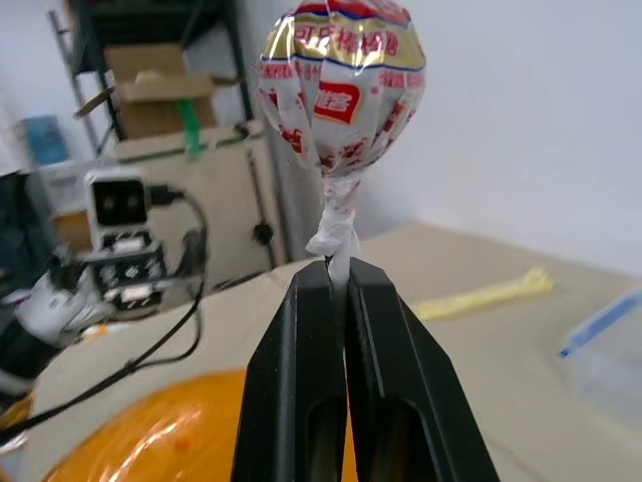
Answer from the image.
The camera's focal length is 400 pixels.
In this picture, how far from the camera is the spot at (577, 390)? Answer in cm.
about 36.6cm

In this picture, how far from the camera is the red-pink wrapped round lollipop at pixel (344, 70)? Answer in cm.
about 7.7cm

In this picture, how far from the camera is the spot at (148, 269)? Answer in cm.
about 31.3cm

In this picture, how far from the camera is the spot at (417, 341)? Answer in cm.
about 6.6cm

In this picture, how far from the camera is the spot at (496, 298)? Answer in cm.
about 52.9cm

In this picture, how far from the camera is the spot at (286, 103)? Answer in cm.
about 8.3cm

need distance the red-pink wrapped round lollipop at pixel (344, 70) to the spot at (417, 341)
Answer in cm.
about 5.2cm

